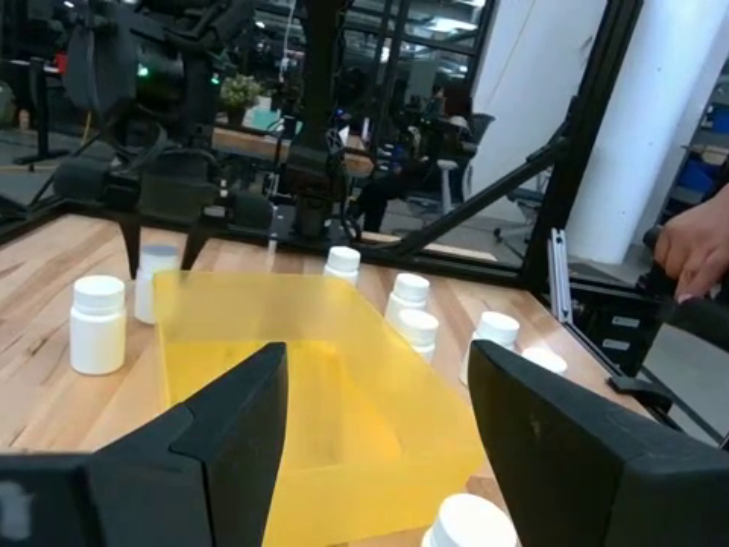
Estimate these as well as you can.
Operator: how far is it the surface at (497, 61) to the surface at (426, 34)
Answer in a sentence.
Robot: Measured in 3D, the distance from the surface at (497, 61) to the surface at (426, 34) is 0.62m.
Operator: what depth is the surface at (281, 359) at
Answer in a sentence.
Robot: Along the camera's viewing axis, the surface at (281, 359) is 0.09m out.
Operator: How far away does the surface at (426, 34) sit from the point where this was shot? Answer in a sentence.
Robot: Relative to the camera, the surface at (426, 34) sits at a depth of 3.61m.
Operator: Camera distance of the surface at (15, 122)? Answer in a sentence.
Robot: In camera coordinates, the surface at (15, 122) has a depth of 3.76m.
Operator: Give the 3D distance separating the surface at (12, 26) and the surface at (628, 90). Tell me briefly.
Robot: Straight-line distance, the surface at (12, 26) to the surface at (628, 90): 4.50m.
Operator: Need depth of the surface at (480, 383) from the camera. Answer in a sentence.
Robot: Measured from the camera, the surface at (480, 383) is 0.10m away.
Operator: Need depth of the surface at (497, 61) from the camera. Answer in a sentence.
Robot: In camera coordinates, the surface at (497, 61) has a depth of 3.83m.
